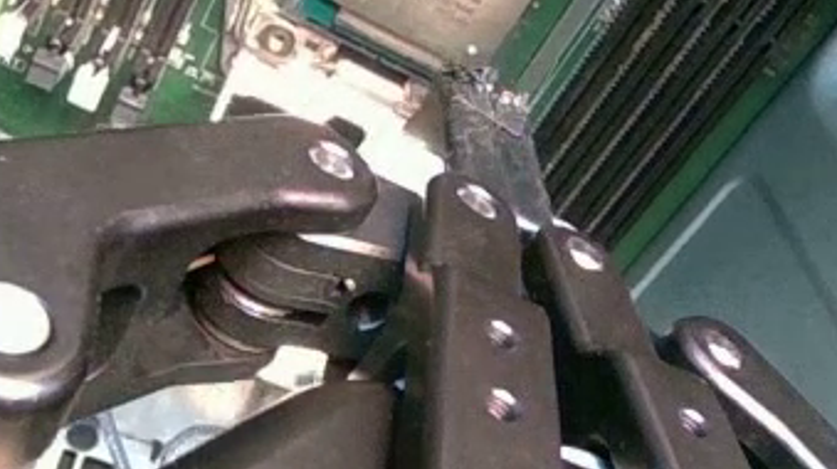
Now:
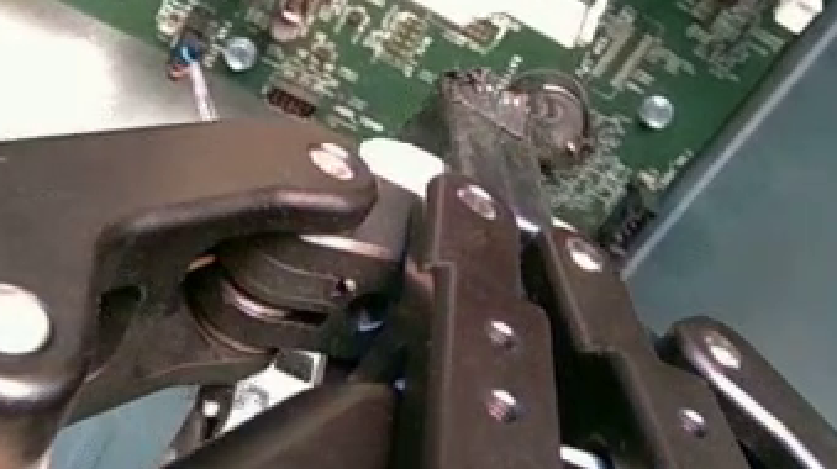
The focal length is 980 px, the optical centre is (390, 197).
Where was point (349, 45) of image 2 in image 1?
hidden
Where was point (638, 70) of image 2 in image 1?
hidden
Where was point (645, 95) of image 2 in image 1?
hidden
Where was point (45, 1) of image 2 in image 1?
out of view
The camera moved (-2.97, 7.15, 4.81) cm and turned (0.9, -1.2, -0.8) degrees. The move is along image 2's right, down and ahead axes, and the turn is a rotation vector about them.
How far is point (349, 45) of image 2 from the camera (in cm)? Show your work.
In image 1: hidden, so can't triangulate
Estimated depth: about 23.0 cm
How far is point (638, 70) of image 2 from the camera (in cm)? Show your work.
In image 1: hidden, so can't triangulate
Estimated depth: about 23.2 cm
